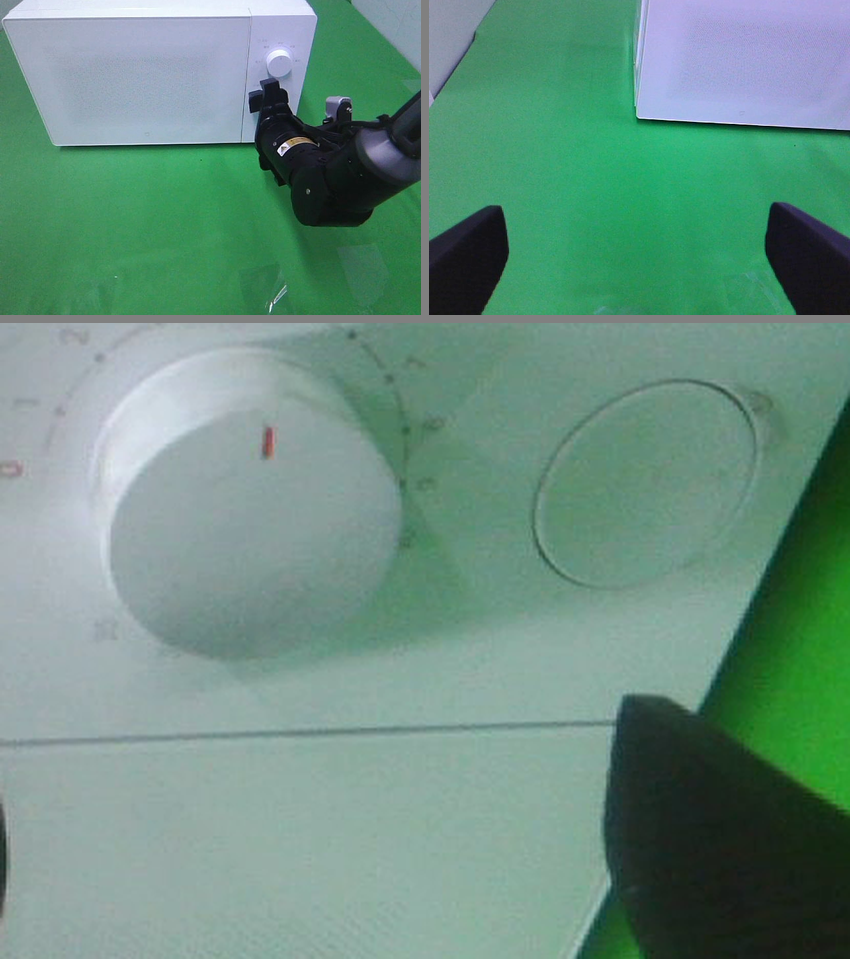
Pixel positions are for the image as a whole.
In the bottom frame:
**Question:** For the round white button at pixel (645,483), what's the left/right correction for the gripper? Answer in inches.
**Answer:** It's 2.1 in to the right.

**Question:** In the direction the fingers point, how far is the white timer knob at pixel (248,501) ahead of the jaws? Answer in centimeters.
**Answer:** 1.0 cm forward.

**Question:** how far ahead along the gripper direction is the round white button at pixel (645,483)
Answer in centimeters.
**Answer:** About 3.8 cm.

